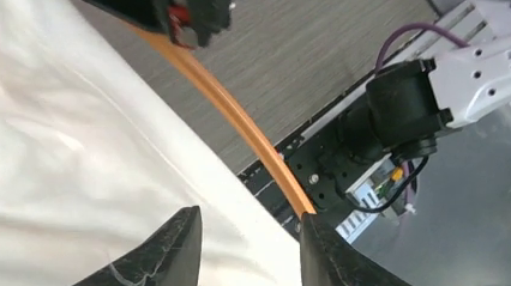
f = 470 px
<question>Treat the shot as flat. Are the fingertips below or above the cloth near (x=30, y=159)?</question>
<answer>The fingertips appear below the cloth near (x=30, y=159) in the shot.</answer>
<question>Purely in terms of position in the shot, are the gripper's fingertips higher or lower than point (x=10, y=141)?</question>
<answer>In the shot, the gripper's fingertips appear lower than point (x=10, y=141).</answer>
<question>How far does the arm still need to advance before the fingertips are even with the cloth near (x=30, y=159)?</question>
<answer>Close to 53 mm.</answer>
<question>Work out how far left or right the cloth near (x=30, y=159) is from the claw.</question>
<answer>Looks like 98 mm to the left.</answer>
